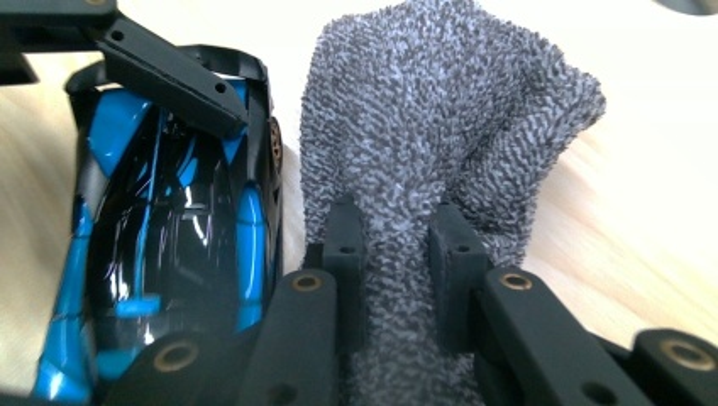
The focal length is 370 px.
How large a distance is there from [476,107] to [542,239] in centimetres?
7.8

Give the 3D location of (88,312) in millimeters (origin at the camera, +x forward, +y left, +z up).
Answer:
(104, 76, -31)

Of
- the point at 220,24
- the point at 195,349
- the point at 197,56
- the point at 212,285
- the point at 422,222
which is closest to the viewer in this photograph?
the point at 195,349

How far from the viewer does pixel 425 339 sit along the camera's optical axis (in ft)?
0.227

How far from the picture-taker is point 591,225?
0.139 meters

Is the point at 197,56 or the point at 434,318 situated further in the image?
the point at 197,56

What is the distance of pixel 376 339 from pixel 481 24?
2.92 inches

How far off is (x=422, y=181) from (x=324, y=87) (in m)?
0.036

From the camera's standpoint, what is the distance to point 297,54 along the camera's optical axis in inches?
6.66

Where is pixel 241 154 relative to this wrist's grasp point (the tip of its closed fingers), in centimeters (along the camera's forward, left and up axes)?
(0.8, 4.7, 2.2)

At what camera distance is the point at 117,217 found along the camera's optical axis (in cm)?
10.7

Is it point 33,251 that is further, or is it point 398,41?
point 33,251

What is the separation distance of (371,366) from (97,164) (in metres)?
0.109

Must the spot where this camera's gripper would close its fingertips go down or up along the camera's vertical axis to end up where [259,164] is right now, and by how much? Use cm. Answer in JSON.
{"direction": "up", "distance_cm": 1.9}

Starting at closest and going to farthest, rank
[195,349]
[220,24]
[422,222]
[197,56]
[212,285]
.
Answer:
1. [195,349]
2. [422,222]
3. [212,285]
4. [197,56]
5. [220,24]

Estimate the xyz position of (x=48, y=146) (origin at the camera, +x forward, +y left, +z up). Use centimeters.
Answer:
(15.5, 13.2, 2.4)

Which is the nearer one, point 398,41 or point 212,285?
point 398,41

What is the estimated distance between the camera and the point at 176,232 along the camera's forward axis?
0.106 meters

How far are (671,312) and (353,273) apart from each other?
13.0 cm

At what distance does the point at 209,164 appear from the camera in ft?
0.386

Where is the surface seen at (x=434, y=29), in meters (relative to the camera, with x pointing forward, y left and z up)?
(0.085, -0.018, 0.040)

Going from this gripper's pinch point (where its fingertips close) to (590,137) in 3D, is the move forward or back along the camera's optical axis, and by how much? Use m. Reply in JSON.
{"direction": "forward", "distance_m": 0.039}

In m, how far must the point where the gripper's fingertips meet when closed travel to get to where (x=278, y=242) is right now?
0.040

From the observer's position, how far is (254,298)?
0.109 meters

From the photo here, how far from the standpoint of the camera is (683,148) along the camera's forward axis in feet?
0.488

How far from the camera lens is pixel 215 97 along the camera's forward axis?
110 mm

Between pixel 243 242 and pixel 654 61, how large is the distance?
0.191 m
